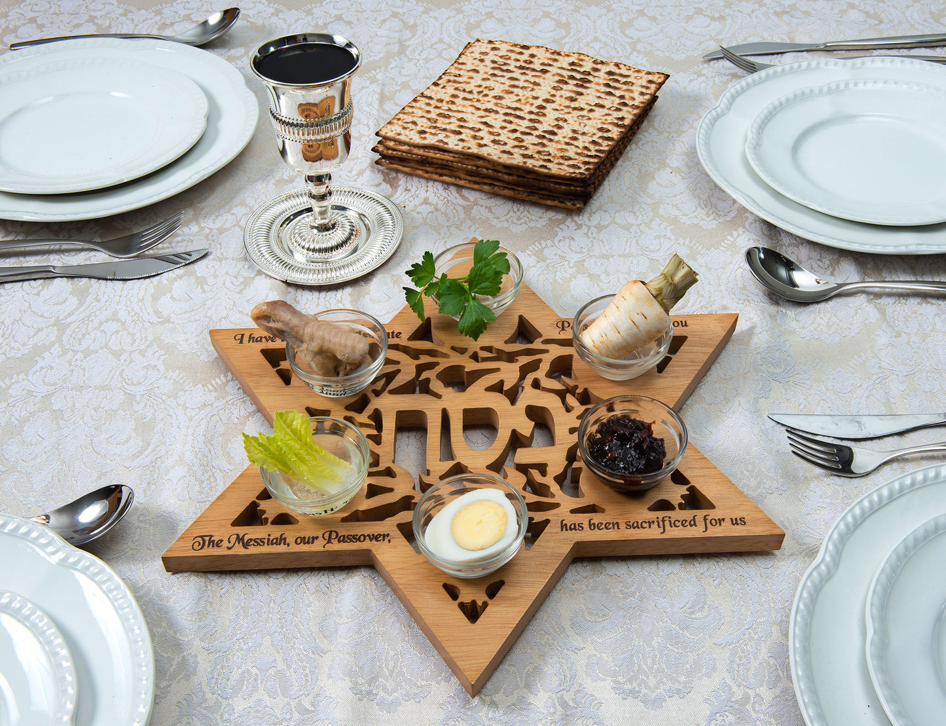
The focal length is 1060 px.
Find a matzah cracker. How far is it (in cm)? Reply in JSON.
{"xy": [528, 108], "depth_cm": 89.6}
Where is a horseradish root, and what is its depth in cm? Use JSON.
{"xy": [639, 311], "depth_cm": 70.4}
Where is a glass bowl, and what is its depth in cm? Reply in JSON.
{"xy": [442, 524], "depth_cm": 63.2}
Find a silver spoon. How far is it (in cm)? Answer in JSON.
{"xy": [187, 36], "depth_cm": 102.4}
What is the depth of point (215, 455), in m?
0.709
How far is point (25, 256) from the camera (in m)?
0.834
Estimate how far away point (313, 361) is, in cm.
70.5
